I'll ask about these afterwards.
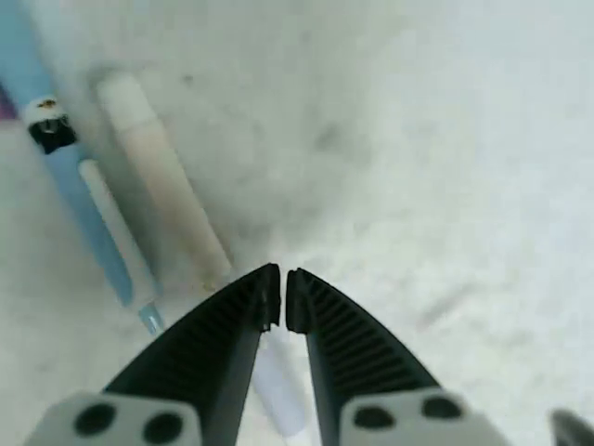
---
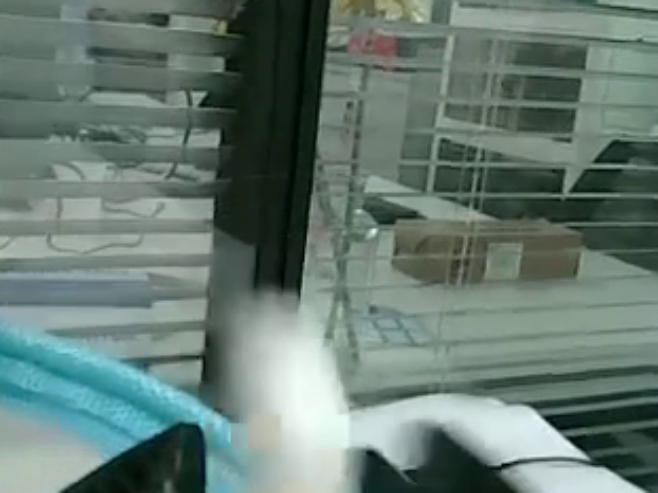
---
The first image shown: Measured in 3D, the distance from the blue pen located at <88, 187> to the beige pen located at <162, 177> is 0.02 metres.
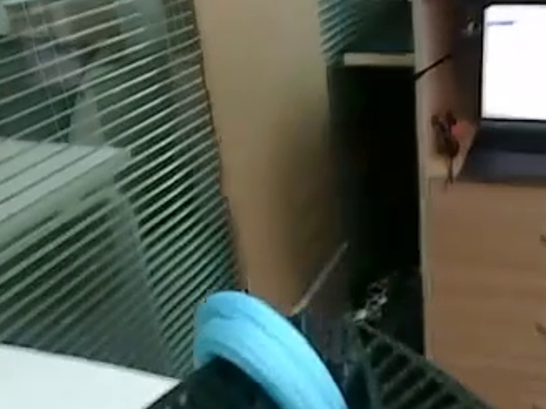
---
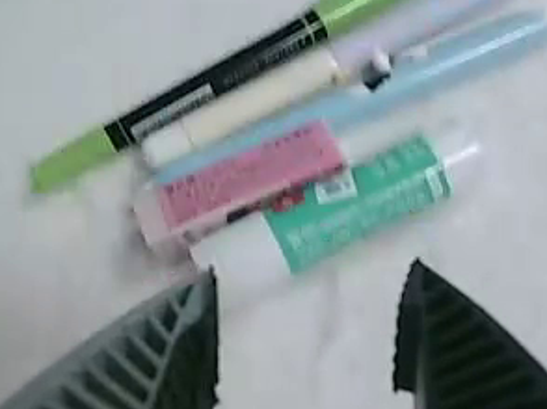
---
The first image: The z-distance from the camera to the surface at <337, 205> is 0.14 metres.
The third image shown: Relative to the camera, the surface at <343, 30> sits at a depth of 1.78 metres.
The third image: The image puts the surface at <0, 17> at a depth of 0.97 metres.
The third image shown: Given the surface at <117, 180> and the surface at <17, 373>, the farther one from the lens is the surface at <117, 180>.
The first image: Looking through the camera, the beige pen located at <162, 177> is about 0.13 metres away.
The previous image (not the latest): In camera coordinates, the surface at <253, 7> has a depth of 1.42 metres.
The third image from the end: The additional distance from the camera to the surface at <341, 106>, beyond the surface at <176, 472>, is 0.57 metres.
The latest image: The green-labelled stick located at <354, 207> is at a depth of 0.22 metres.
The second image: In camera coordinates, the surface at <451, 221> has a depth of 0.77 metres.
